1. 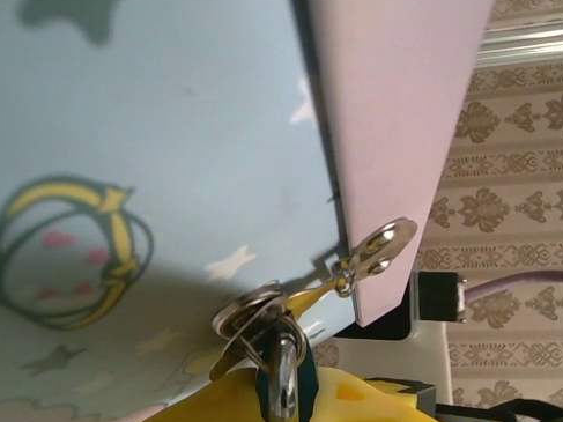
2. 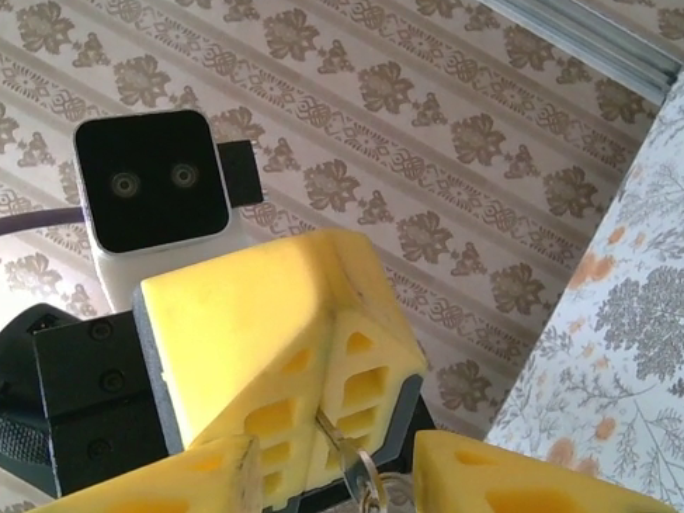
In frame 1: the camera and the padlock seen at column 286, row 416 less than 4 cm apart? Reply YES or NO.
NO

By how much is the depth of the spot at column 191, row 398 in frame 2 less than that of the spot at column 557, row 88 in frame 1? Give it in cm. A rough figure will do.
61

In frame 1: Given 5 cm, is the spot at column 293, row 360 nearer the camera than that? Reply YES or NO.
NO

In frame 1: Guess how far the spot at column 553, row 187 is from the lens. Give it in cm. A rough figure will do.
67

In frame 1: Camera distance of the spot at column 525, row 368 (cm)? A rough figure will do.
62

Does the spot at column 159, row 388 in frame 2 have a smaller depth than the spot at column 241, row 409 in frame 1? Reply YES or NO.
NO

